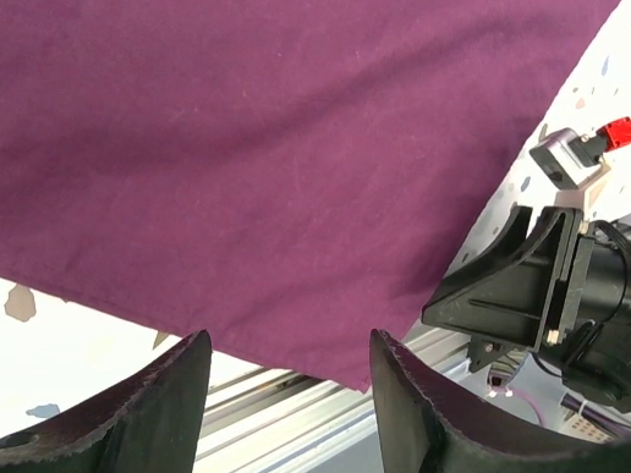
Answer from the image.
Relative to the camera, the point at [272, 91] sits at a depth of 239 millimeters.
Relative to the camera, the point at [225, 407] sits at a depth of 306 millimeters.
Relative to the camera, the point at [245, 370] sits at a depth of 304 millimeters.
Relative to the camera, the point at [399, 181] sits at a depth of 323 millimeters.
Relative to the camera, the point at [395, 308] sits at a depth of 372 millimeters.
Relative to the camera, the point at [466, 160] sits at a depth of 362 millimeters.
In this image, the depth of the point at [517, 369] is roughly 598 millimeters.
